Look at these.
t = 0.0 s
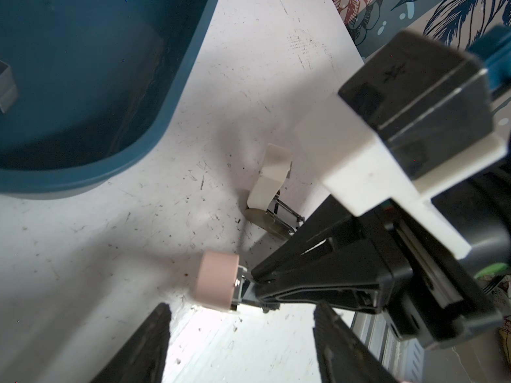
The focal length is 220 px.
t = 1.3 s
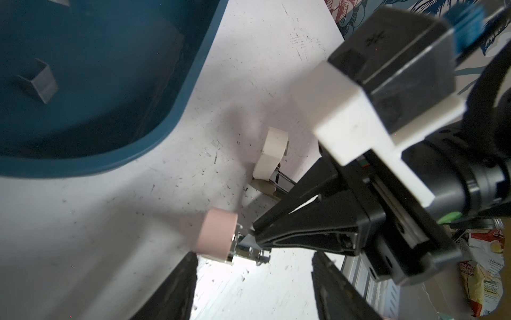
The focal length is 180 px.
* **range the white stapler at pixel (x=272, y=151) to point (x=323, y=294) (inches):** 3.1
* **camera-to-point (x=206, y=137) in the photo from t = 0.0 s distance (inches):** 7.2
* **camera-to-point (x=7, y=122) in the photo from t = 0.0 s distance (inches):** 4.1
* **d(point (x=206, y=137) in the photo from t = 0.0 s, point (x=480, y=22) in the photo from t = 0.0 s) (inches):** 21.8
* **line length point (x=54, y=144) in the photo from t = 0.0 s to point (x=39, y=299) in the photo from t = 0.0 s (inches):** 2.9
